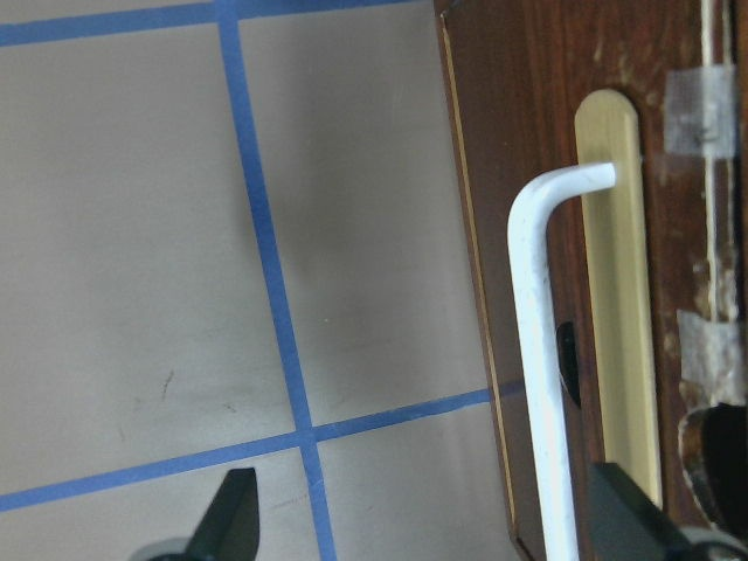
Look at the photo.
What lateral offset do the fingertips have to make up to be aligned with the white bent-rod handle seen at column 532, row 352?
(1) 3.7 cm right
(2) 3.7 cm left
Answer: (1)
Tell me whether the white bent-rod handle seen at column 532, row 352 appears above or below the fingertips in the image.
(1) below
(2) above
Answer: (2)
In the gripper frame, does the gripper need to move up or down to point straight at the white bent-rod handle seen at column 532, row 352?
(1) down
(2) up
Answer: (2)
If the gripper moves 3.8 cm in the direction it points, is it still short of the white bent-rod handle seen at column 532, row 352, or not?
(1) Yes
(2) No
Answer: (2)
